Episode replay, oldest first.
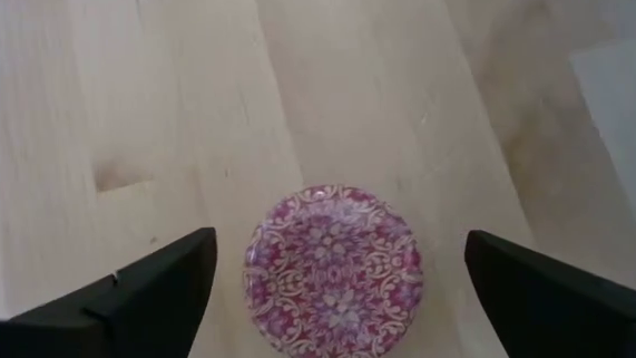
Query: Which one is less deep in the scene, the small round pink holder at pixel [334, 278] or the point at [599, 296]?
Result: point at [599, 296]
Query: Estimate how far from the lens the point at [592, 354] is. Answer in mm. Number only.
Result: 66
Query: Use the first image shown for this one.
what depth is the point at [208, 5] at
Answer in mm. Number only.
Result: 185
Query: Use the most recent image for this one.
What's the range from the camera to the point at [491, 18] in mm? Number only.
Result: 185
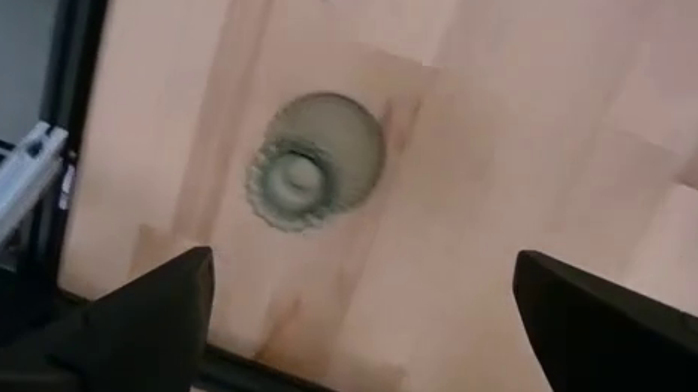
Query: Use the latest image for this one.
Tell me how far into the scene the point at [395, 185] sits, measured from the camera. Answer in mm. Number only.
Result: 281
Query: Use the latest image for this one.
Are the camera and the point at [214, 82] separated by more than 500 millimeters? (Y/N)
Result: N.
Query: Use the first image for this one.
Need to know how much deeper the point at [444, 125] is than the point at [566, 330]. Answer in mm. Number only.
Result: 103
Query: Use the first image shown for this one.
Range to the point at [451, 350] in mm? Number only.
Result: 154
